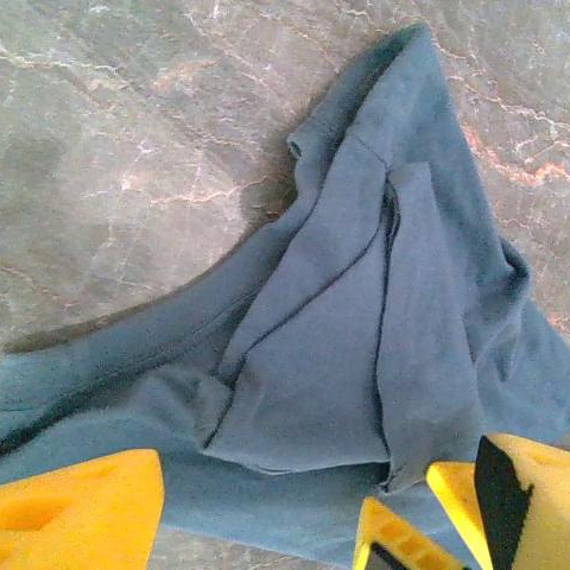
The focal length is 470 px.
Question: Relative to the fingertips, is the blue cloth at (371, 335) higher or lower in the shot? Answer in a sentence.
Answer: The blue cloth at (371, 335) is higher in the shot.

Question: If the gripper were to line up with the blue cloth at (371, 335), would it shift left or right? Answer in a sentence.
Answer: Horizontally, the blue cloth at (371, 335) is offset from the gripper to the right.

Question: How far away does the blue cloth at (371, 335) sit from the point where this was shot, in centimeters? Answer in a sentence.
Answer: The blue cloth at (371, 335) is at a depth of 22 cm.

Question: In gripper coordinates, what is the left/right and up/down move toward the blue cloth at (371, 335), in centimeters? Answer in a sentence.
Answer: To line the gripper up with the blue cloth at (371, 335) in its own frame, it should move 3 cm to the right and 5 cm down.

